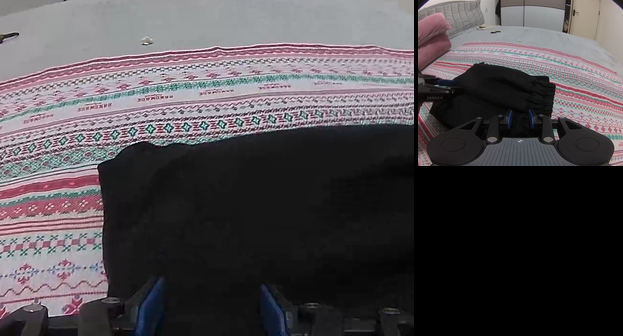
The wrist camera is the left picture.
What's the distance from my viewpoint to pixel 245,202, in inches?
Approx. 7.2 inches
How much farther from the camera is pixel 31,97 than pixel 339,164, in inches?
Approx. 8.5 inches
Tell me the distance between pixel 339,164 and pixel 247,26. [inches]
Approx. 19.7 inches
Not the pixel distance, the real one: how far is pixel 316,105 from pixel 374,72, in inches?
Approx. 6.3 inches
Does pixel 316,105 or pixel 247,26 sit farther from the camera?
Pixel 247,26
